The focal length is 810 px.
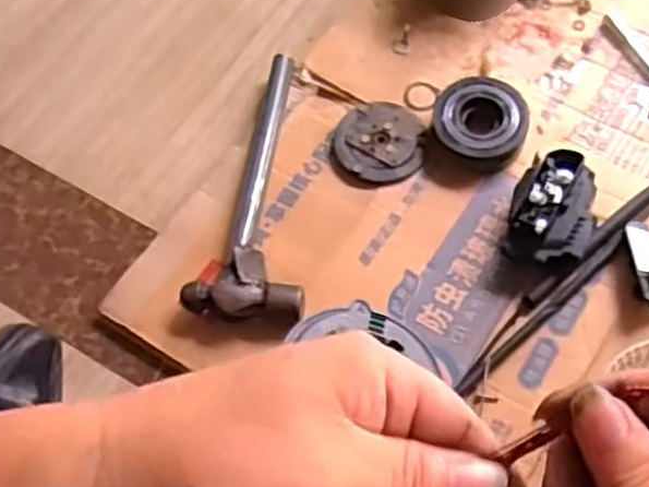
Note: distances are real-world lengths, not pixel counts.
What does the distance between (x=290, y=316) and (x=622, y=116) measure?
44.4 centimetres

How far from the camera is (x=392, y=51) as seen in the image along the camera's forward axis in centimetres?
100.0

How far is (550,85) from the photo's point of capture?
94.5cm

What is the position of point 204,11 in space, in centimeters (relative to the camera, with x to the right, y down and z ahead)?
(-15.1, -29.5, 107.8)

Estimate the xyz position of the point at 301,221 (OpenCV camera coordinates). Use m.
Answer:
(-0.024, -0.024, 0.889)

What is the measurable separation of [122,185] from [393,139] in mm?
321

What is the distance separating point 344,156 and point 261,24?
0.250 m

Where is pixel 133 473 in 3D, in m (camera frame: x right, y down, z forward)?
(-0.053, 0.064, 0.229)

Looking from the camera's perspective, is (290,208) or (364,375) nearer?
(364,375)

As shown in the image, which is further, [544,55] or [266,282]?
[544,55]

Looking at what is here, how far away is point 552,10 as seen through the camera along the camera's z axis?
100.5 centimetres

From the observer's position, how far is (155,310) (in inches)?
33.21

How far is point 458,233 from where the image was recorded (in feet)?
2.842

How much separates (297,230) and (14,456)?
653 mm

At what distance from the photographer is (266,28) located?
105.4 cm

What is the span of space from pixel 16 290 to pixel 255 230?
267 millimetres

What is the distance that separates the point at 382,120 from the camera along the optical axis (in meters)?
0.936

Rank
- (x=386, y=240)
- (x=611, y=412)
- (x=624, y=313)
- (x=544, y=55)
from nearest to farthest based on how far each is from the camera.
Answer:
(x=611, y=412) → (x=624, y=313) → (x=386, y=240) → (x=544, y=55)

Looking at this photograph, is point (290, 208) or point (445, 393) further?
point (290, 208)

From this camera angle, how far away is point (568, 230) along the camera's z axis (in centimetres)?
80.6

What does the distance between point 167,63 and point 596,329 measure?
615 millimetres

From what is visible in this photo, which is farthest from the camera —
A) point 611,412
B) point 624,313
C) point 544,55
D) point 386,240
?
point 544,55

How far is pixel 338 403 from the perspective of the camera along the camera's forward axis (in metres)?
0.240
